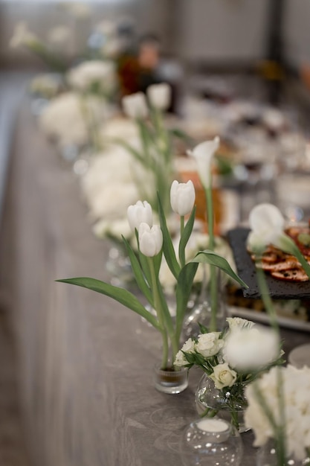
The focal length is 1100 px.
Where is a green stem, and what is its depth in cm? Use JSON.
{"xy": [279, 378], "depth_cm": 133.6}
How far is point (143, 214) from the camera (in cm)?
152.8
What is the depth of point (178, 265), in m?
1.62
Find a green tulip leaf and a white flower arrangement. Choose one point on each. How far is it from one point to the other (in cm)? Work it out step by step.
Green tulip leaf: at (114, 295), depth ~ 161.9 cm
White flower arrangement: at (150, 272), depth ~ 164.9 cm
Difference in the image plane ~ 6.2 cm
Depth difference = 164.9 - 161.9 = 3.0 cm
Total distance = sqrt(difference in the image plane**2 + depth difference**2) = sqrt(6.2**2 + 3.0**2) = 6.9 cm
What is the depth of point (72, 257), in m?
2.33
